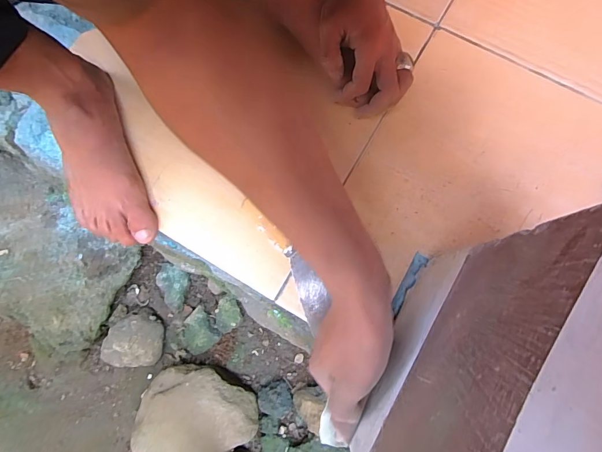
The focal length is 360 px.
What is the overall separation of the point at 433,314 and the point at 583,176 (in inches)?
11.34

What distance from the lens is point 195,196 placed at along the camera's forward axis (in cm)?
42.1

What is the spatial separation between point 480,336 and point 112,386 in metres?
0.90

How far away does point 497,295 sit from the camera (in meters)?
0.20

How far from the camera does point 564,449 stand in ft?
0.35

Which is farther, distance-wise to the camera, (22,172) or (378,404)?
(22,172)

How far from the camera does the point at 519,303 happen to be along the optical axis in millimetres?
173

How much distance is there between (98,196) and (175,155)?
0.10m

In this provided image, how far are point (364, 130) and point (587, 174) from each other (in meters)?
0.26

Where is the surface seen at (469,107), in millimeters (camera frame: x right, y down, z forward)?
(206, -144, 441)

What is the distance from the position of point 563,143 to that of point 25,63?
55.3 centimetres

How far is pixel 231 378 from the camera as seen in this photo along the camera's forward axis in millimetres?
794

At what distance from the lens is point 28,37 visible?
1.009 ft

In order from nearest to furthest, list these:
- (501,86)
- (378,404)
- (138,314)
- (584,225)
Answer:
1. (584,225)
2. (378,404)
3. (501,86)
4. (138,314)

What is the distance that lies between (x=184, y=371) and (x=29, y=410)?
39.9cm

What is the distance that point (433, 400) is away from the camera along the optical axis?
0.21 metres

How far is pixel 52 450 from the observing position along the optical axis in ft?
2.64

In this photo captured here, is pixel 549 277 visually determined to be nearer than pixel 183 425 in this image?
Yes

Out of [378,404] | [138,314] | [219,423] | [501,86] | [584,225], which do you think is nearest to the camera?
[584,225]

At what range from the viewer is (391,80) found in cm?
39.9

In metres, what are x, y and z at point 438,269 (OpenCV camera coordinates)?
(0.129, 0.041, 0.341)

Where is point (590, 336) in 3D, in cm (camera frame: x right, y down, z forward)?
(9.7, 3.7, 12.1)
